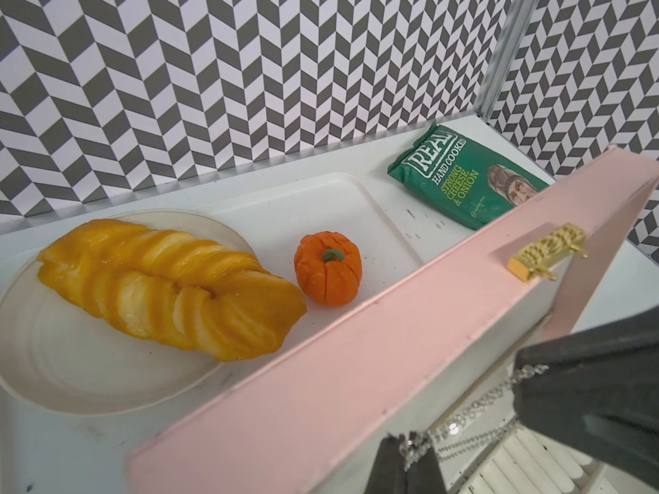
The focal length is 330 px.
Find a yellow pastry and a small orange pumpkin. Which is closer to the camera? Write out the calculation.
Yellow pastry: pixel (172, 286), depth ≈ 27.4 cm
Small orange pumpkin: pixel (328, 268), depth ≈ 32.9 cm
Depths: 27.4 < 32.9
Answer: yellow pastry
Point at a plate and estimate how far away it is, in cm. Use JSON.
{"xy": [66, 352], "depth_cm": 27.8}
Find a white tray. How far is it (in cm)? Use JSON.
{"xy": [344, 182], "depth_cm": 48.1}
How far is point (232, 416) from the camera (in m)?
0.075
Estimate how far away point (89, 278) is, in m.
0.275
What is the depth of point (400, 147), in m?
0.566
